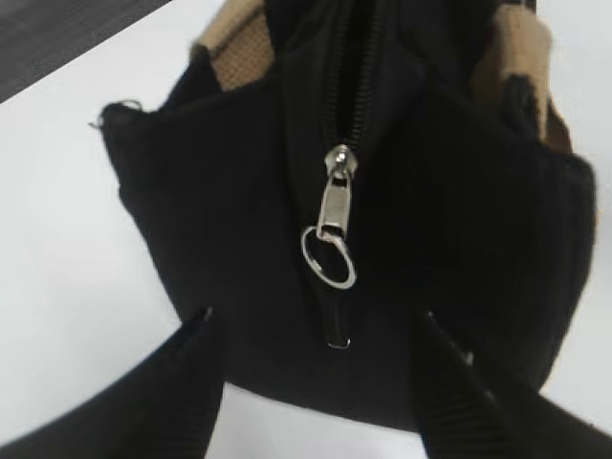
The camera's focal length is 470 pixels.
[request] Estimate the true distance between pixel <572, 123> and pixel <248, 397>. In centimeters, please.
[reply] 23.3
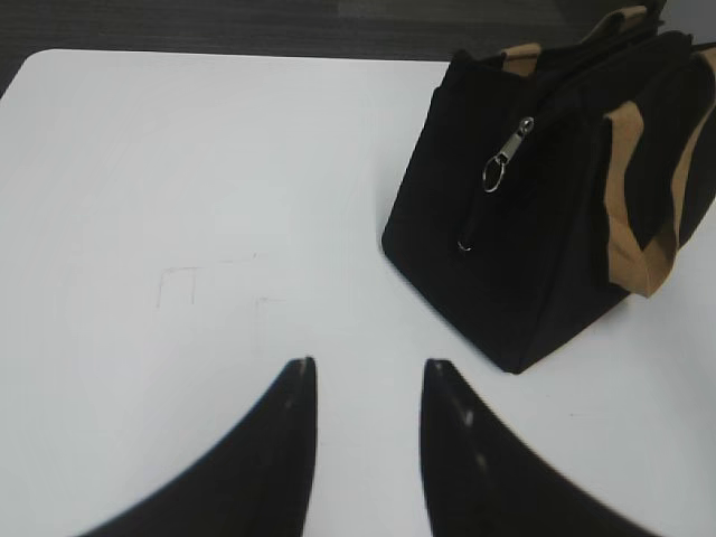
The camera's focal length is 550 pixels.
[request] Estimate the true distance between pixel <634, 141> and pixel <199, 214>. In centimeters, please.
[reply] 34.6
